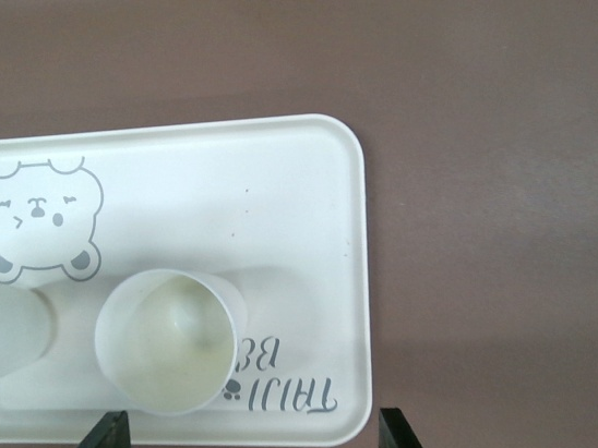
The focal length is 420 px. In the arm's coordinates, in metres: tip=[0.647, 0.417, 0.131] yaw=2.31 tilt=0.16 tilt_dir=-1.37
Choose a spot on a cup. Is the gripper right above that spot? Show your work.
Cup: pixel (168, 327)
Going straight down, the gripper lands at: (290, 342)
Gap right in the image ≈ -0.083 m
Gap up in the image ≈ 0.011 m
Image right, in the arm's axes = (cos(yaw), sin(yaw)) = (cos(2.31), sin(2.31)) = (-0.674, 0.739)
Image up, in the arm's axes = (-sin(yaw), cos(yaw)) = (-0.739, -0.674)
Move = gap right × image right + gap up × image up = -0.083 × (-0.674, 0.739) + 0.011 × (-0.739, -0.674) = (0.048, -0.069) m
New position = tip + move = (0.647, 0.417) + (0.048, -0.069) = (0.695, 0.348) m
Length of the move = √(0.048² + (-0.069)²) = 0.084 m
Lined up (within 0.02 m)? 0.084 ≥ 0.02, so no
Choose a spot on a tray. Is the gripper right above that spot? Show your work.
Tray: pixel (253, 202)
Going straight down, the gripper lands at: (290, 342)
Gap right in the image ≈ -0.024 m
Gap up in the image ≈ 0.097 m
Image right, in the arm's axes = (cos(yaw), sin(yaw)) = (cos(2.31), sin(2.31)) = (-0.674, 0.739)
Image up, in the arm's axes = (-sin(yaw), cos(yaw)) = (-0.739, -0.674)
Move = gap right × image right + gap up × image up = -0.024 × (-0.674, 0.739) + 0.097 × (-0.739, -0.674) = (-0.056, -0.083) m
New position = tip + move = (0.647, 0.417) + (-0.056, -0.083) = (0.591, 0.334) m
Length of the move = √((-0.056)² + (-0.083)²) = 0.100 m
Lined up (within 0.02 m)? 0.100 ≥ 0.02, so no
